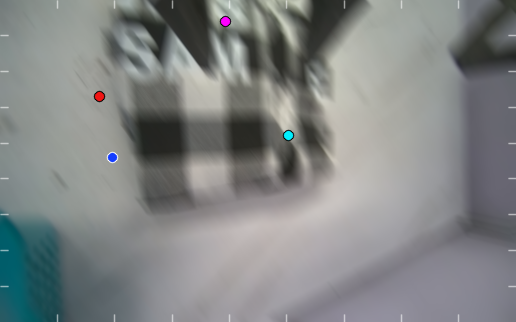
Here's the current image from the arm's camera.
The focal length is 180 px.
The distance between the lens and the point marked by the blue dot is 18.4 centimeters.
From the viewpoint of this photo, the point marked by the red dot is 17.8 centimeters away.
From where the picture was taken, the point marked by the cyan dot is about 20.4 centimeters away.
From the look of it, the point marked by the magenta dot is 17.3 centimeters from the camera.
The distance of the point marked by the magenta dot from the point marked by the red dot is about 14.2 centimeters.
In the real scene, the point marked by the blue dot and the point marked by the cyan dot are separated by 18.6 centimeters, point to point.
